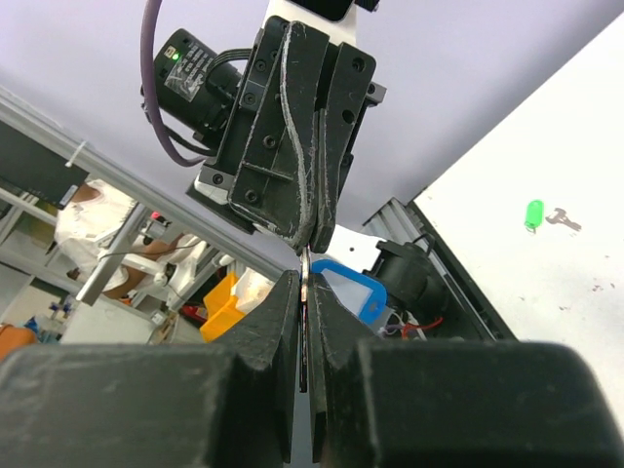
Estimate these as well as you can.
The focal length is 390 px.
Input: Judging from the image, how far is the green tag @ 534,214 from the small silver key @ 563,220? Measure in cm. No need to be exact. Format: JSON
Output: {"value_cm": 4}
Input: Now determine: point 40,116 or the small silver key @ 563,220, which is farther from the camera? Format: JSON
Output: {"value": "point 40,116"}
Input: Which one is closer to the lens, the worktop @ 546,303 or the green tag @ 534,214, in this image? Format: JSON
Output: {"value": "worktop"}
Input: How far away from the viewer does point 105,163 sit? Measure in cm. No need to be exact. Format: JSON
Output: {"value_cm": 65}
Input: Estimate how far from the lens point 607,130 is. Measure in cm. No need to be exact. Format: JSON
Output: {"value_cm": 54}
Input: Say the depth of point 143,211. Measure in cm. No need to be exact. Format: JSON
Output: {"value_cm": 89}
